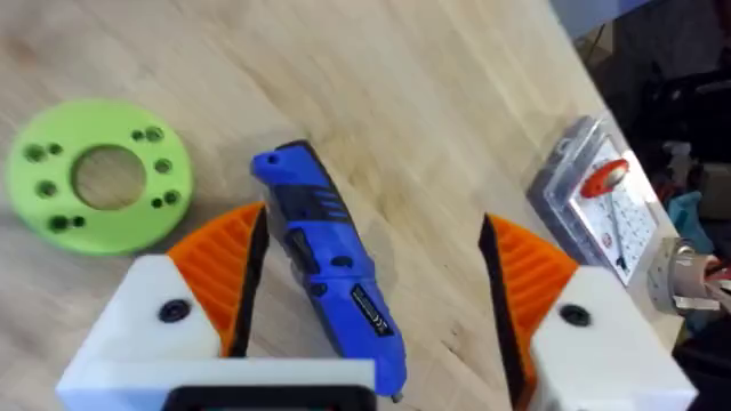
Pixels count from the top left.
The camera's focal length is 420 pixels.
Depth-wise, of pixel column 334, row 110 and pixel column 209, row 299, the nearer is pixel column 209, row 299.
The camera depth at pixel column 603, row 256 is 452 millimetres.
The depth of pixel column 504, row 99 is 425 millimetres.
